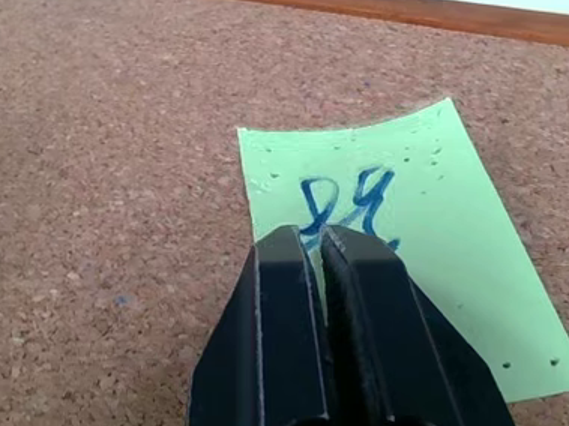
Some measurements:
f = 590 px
What is the Euclidean distance between pixel x=123, y=236 and the green note @ x=416, y=239? approx. 63 mm
Which is at less depth: the green note @ x=416, y=239 or pixel x=155, y=17? the green note @ x=416, y=239
How far off is pixel x=454, y=77 from pixel x=276, y=17? approx. 71 mm
